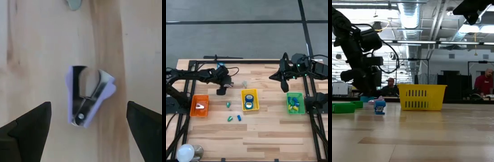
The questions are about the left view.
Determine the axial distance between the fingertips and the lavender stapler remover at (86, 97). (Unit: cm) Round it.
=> 3 cm.
